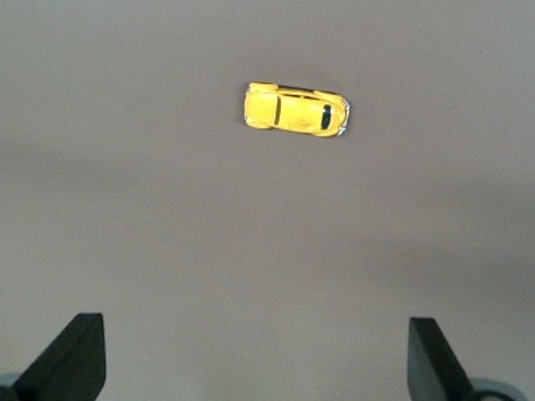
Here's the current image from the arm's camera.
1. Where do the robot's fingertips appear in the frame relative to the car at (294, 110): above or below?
Below.
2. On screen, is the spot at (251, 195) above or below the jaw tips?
Above.
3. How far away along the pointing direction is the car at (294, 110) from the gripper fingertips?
365 mm.
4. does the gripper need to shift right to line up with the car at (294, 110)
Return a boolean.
True
